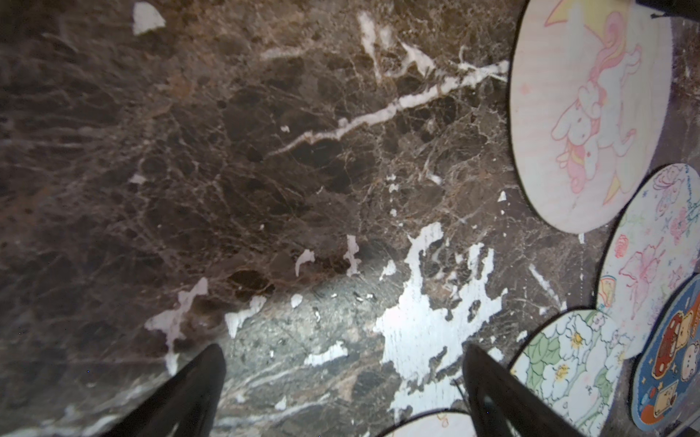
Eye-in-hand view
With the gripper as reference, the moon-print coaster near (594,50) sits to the right.
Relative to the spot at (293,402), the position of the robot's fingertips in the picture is higher.
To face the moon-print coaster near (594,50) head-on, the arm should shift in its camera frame up.
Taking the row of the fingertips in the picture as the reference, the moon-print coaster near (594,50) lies above it.
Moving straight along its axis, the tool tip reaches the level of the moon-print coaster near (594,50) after 13.0 cm.
